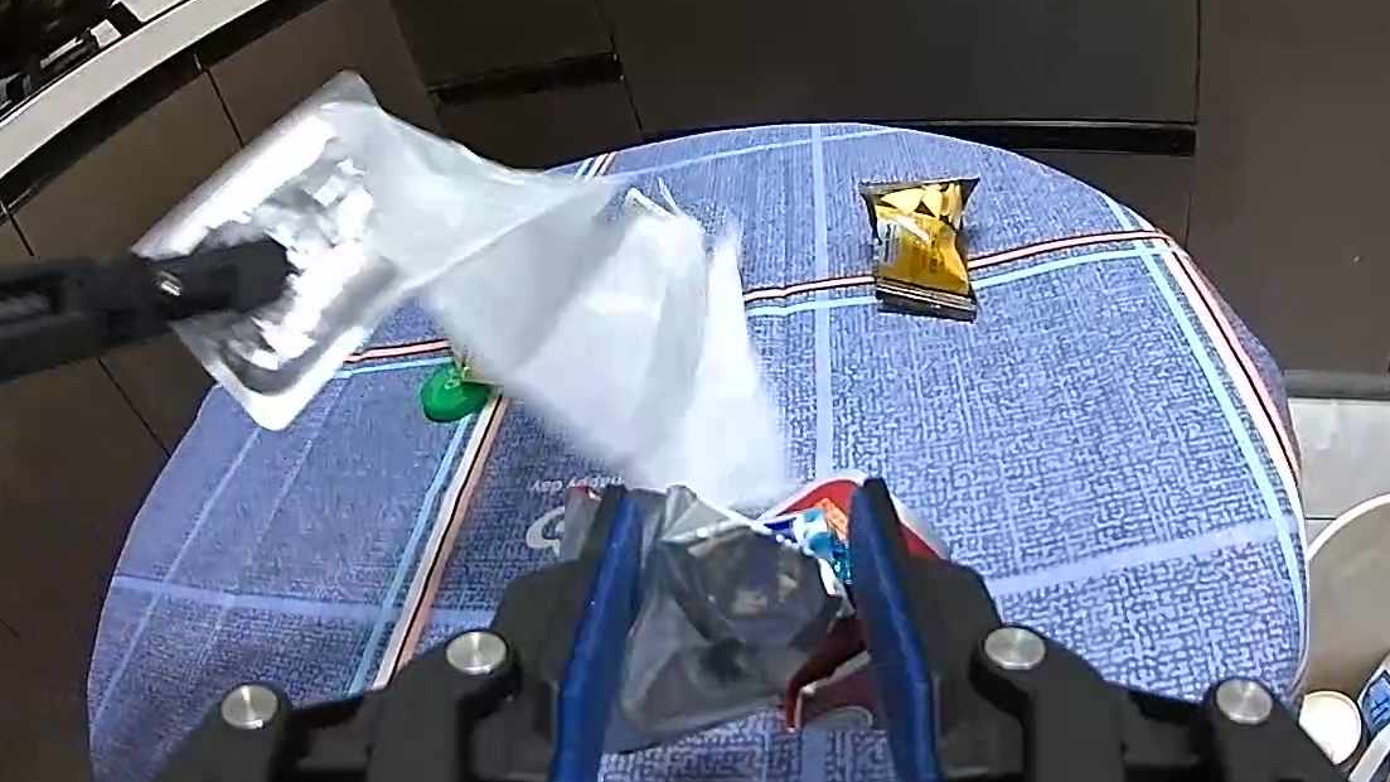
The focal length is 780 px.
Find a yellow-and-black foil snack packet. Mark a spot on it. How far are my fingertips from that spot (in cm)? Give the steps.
Where the fingertips would meet: at (755, 521), depth ≈ 12.9 cm
Yellow-and-black foil snack packet: at (918, 217), depth ≈ 32.4 cm
Ahead = object depth - fingertip depth = 32.4 - 12.9 = 19.5 cm
Right of the fingertips ≈ 7.1 cm
Down from the fingertips ≈ -7.5 cm
Distance = √(ahead² + right² + down²) = √(19.5² + 7.1² + (-7.5)²) = 22.1 cm
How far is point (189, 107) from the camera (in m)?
0.725
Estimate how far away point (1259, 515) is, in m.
0.202
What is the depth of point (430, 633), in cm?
24.7
